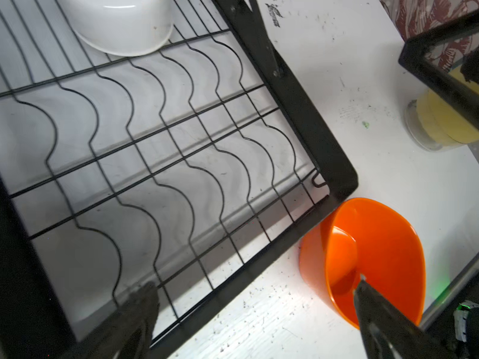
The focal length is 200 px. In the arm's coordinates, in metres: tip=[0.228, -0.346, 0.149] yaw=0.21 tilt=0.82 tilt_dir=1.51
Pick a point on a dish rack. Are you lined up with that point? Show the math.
Dish rack: pixel (159, 167)
Where the gripper would land if lowered straight down: (217, 265)
Error right in the image ≈ -0.067 m
Error up in the image ≈ 0.091 m
Image right, in the arm's axes = (cos(yaw), sin(yaw)) = (cos(0.21), sin(0.21)) = (0.978, 0.208)
Image up, in the arm's axes = (-sin(yaw), cos(yaw)) = (-0.208, 0.978)
Move = error right × image right + error up × image up = -0.067 × (0.978, 0.208) + 0.091 × (-0.208, 0.978) = (-0.084, 0.075) m
Target = tip + move = (0.228, -0.346) + (-0.084, 0.075) = (0.144, -0.271) m
Length of the move = √((-0.084)² + 0.075²) = 0.113 m
Lined up (within 0.02 m)? 0.113 ≥ 0.02, so no
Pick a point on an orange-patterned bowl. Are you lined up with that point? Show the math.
Orange-patterned bowl: pixel (365, 241)
Where the gripper would land if lowered straight down: (217, 265)
Error right in the image ≈ 0.185 m
Error up in the image ≈ 0.023 m
Image right, in the arm's axes = (cos(yaw), sin(yaw)) = (cos(0.21), sin(0.21)) = (0.978, 0.208)
Image up, in the arm's axes = (-sin(yaw), cos(yaw)) = (-0.208, 0.978)
Move = error right × image right + error up × image up = 0.185 × (0.978, 0.208) + 0.023 × (-0.208, 0.978) = (0.176, 0.061) m
Target = tip + move = (0.228, -0.346) + (0.176, 0.061) = (0.404, -0.285) m
Length of the move = √(0.176² + 0.061²) = 0.186 m
Lined up (within 0.02 m)? 0.186 ≥ 0.02, so no
